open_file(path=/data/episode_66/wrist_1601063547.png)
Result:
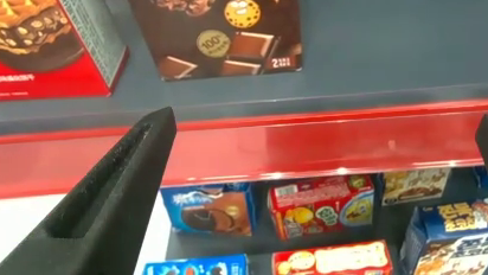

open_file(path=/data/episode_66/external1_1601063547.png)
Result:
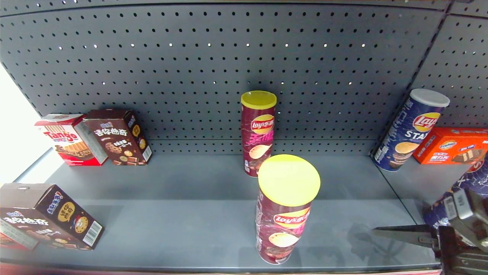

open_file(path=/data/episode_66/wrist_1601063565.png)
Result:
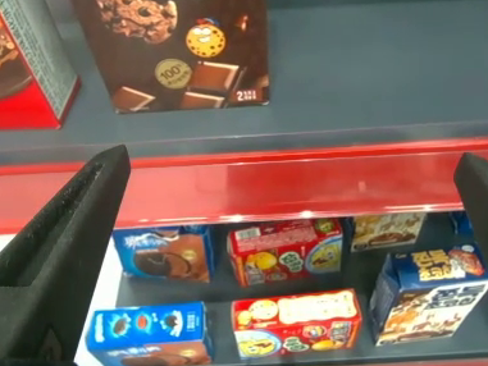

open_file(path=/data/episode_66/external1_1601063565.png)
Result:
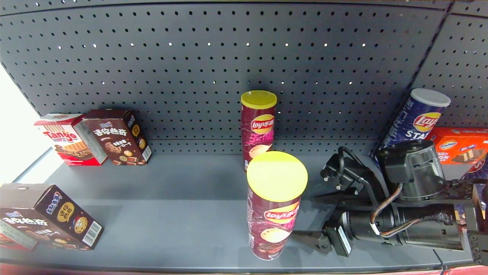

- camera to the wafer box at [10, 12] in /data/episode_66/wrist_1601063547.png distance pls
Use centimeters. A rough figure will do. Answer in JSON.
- {"result_cm": 20}
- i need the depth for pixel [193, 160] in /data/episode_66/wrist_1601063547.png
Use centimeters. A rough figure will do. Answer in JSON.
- {"result_cm": 22}
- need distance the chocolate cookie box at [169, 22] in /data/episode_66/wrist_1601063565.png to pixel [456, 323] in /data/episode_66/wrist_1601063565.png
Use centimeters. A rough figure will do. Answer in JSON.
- {"result_cm": 45}
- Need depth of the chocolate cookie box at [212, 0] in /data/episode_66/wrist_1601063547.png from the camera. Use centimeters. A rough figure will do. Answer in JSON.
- {"result_cm": 20}
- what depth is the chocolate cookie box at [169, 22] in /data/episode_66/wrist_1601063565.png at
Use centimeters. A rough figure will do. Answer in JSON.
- {"result_cm": 19}
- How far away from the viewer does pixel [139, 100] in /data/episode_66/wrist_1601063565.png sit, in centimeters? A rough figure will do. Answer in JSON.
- {"result_cm": 22}
